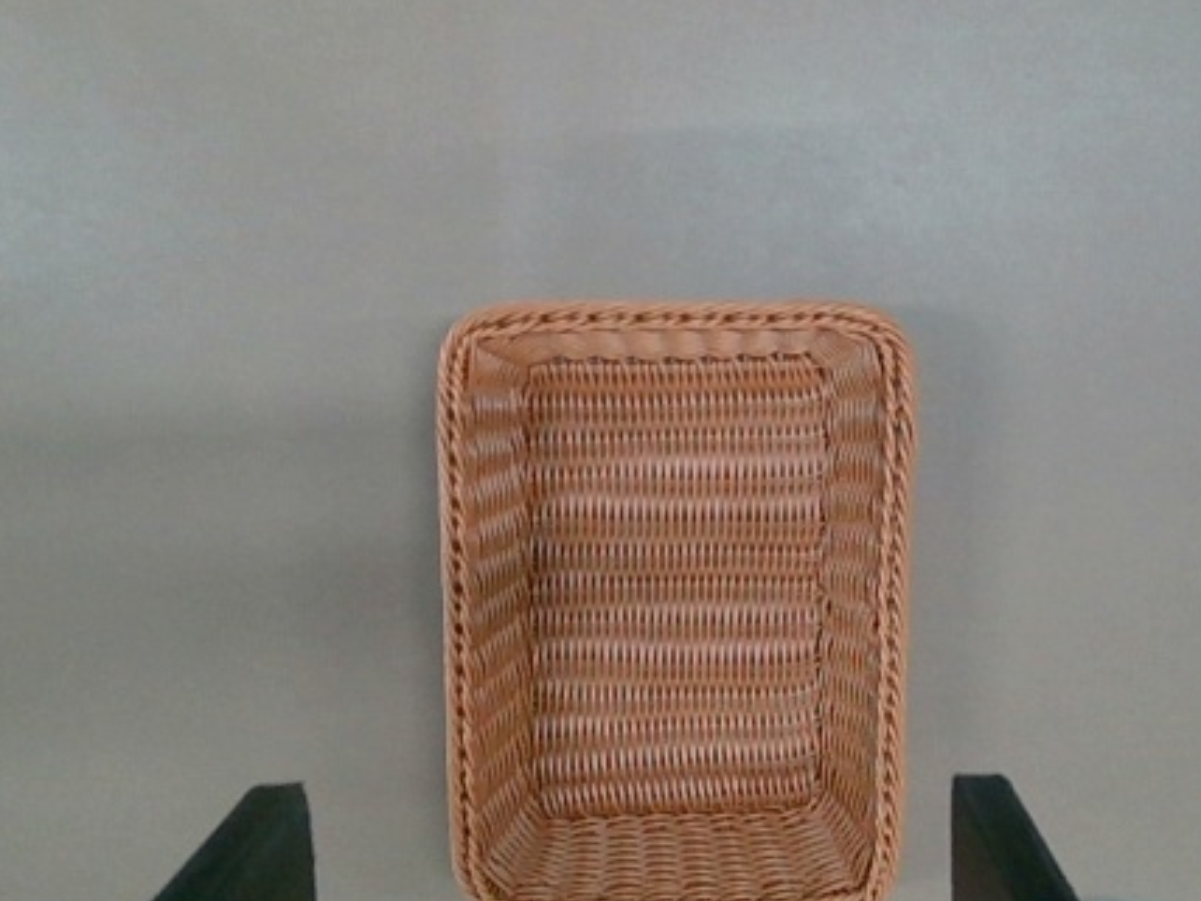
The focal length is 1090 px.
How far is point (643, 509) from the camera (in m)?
0.617
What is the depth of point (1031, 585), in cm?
62.8
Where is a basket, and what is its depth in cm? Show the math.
Location: (677, 481)
Edges: (447, 613), (904, 613)
Span in pixels = 904 - 447 = 457 px
True span ≈ 24.1 cm
Depth = focal length × true span / span in pixels = 1090 × 24.1 / 457 = 57.5 cm
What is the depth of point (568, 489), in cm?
61.5
